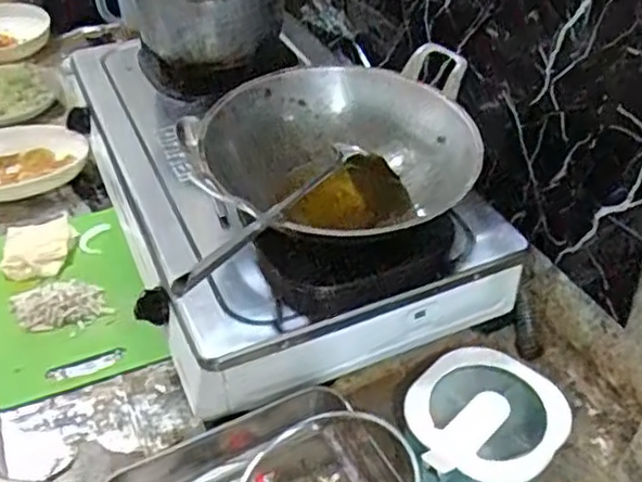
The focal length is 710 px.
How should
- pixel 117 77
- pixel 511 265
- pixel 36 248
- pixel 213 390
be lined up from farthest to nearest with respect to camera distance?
pixel 117 77 → pixel 36 248 → pixel 511 265 → pixel 213 390

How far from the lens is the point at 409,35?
96.7 centimetres

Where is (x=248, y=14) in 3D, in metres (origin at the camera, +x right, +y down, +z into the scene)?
(-0.103, -0.323, 1.010)

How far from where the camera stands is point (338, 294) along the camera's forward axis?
0.72 metres

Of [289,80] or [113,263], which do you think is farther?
[113,263]

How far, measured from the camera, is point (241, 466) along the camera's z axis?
2.273 ft

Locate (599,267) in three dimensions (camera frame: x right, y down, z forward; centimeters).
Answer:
(29.0, 2.8, 73.0)

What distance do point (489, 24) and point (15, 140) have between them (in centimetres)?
75.3

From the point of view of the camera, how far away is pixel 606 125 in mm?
664

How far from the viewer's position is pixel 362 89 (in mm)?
836

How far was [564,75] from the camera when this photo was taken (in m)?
0.70

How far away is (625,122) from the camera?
647mm

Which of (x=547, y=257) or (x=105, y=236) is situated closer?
(x=547, y=257)

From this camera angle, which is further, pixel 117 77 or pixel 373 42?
pixel 117 77

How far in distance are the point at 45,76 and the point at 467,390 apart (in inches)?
38.69

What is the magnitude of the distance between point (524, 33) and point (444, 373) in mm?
365

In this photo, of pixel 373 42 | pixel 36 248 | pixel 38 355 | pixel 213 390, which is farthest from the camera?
pixel 373 42

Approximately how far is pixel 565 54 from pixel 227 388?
0.47m

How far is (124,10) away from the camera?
1.39 meters

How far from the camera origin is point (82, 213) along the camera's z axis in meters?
1.03

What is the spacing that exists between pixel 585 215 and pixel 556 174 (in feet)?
0.18

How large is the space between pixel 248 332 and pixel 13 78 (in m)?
0.87

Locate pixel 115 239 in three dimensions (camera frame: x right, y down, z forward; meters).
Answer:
(-0.281, -0.002, 0.973)
